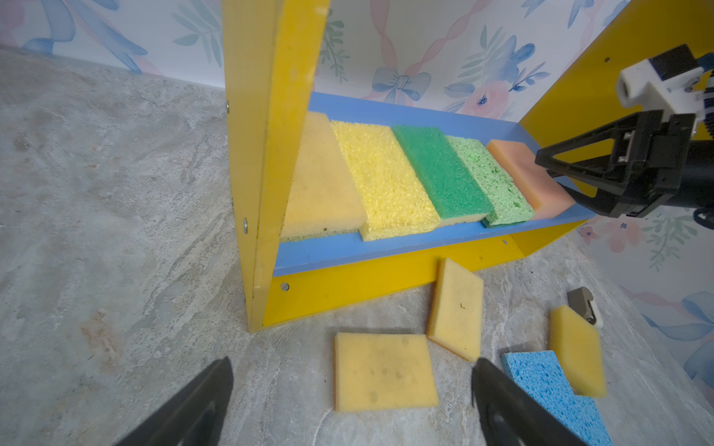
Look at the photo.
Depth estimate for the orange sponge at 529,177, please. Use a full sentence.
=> The camera is separated from the orange sponge at 529,177 by 29 centimetres.
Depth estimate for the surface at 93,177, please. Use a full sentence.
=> The camera is separated from the surface at 93,177 by 30 centimetres.
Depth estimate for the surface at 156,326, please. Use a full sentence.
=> The camera is separated from the surface at 156,326 by 24 centimetres.
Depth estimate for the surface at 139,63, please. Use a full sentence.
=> The camera is separated from the surface at 139,63 by 43 centimetres.
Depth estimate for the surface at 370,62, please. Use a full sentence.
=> The camera is separated from the surface at 370,62 by 52 centimetres.
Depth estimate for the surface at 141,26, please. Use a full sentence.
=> The camera is separated from the surface at 141,26 by 39 centimetres.
